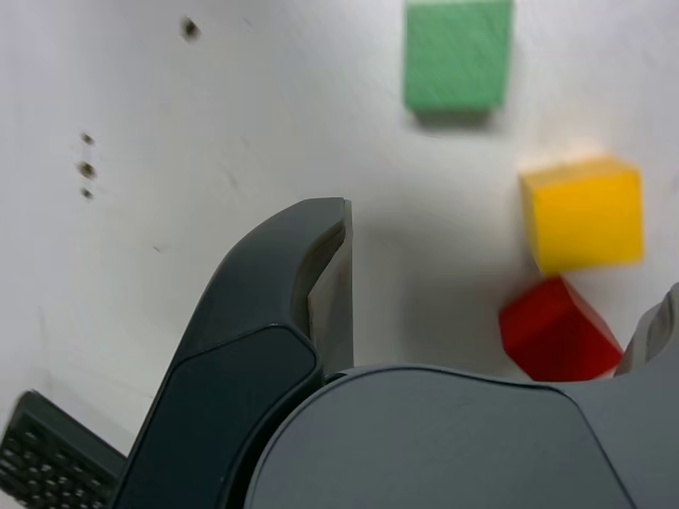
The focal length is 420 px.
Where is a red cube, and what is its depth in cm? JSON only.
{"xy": [555, 336], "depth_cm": 19.4}
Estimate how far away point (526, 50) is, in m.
0.186
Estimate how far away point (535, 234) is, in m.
0.189
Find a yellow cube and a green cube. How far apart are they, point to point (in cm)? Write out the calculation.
Yellow cube: pixel (580, 206), depth: about 17.3 cm
Green cube: pixel (458, 37), depth: about 15.6 cm
Difference in the image plane: about 8.4 cm
Depth difference = 17.3 - 15.6 = 1.7 cm
Distance = sqrt(difference in the image plane^2 + depth difference^2) = sqrt(8.4^2 + 1.7^2) = 8.6 cm
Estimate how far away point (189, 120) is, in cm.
23.9
